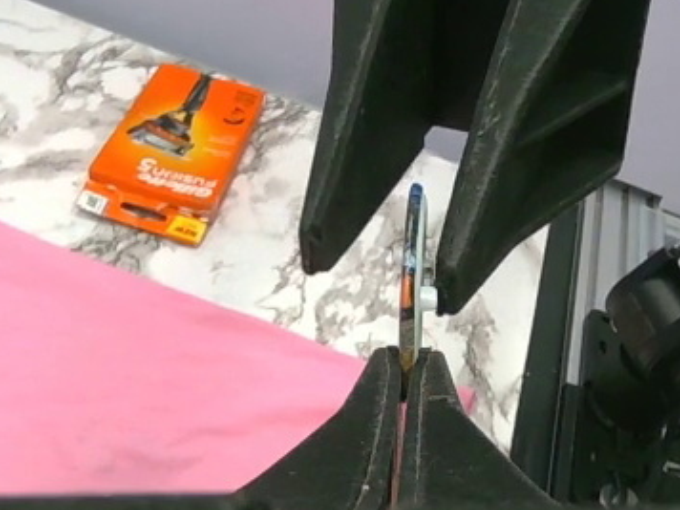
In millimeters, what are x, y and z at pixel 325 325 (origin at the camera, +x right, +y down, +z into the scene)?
(-10, 55, 582)

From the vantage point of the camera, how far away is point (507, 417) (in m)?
0.553

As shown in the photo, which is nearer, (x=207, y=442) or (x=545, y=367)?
(x=207, y=442)

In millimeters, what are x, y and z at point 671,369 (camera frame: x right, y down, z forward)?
(218, 76, 468)

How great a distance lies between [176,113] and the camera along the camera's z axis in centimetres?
69.1

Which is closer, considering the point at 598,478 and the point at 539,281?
the point at 598,478

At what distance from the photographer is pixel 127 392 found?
19.88 inches

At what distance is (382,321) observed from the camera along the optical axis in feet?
1.955

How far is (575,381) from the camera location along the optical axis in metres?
0.593

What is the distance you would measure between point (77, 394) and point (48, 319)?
0.065 metres

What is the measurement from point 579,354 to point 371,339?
182 millimetres

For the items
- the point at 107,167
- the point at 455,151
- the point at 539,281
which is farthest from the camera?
the point at 455,151

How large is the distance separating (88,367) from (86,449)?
0.062 metres

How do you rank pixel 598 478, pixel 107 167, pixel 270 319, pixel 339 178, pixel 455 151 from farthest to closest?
1. pixel 455 151
2. pixel 107 167
3. pixel 270 319
4. pixel 598 478
5. pixel 339 178

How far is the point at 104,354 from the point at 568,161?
411 millimetres

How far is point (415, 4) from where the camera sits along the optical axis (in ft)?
0.585

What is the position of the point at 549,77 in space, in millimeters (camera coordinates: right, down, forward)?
(44, -38, 154)

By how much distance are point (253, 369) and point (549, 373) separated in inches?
9.37

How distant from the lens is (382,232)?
2.204 feet

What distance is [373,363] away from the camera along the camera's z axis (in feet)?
0.449

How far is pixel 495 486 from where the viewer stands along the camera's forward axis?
0.079 metres

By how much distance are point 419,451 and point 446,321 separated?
0.524m

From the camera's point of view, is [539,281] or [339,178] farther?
[539,281]
